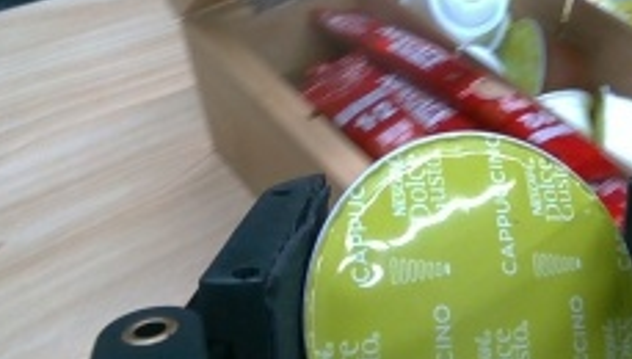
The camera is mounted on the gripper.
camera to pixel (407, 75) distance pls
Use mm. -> It's roughly 228 mm from the lens.
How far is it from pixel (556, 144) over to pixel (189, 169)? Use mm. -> They're about 177 mm apart.
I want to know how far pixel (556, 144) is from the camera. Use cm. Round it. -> Depth: 18 cm.
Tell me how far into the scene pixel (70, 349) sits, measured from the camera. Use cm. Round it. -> Estimated at 24 cm.
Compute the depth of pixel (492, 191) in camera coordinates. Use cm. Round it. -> Looks like 8 cm.
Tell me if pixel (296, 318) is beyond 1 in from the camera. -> yes
